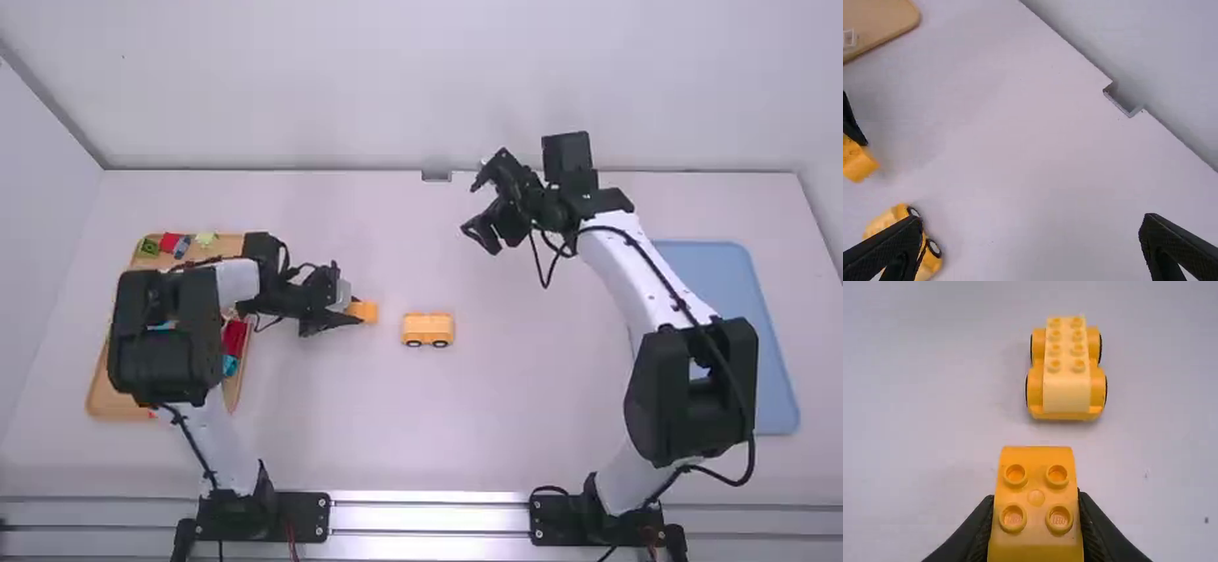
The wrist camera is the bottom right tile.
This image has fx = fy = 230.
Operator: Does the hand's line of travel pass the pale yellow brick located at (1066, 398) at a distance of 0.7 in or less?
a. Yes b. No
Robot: b
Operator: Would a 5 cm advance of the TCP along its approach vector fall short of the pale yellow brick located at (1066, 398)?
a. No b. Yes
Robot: b
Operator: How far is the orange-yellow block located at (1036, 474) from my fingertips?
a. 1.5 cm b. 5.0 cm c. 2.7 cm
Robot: a
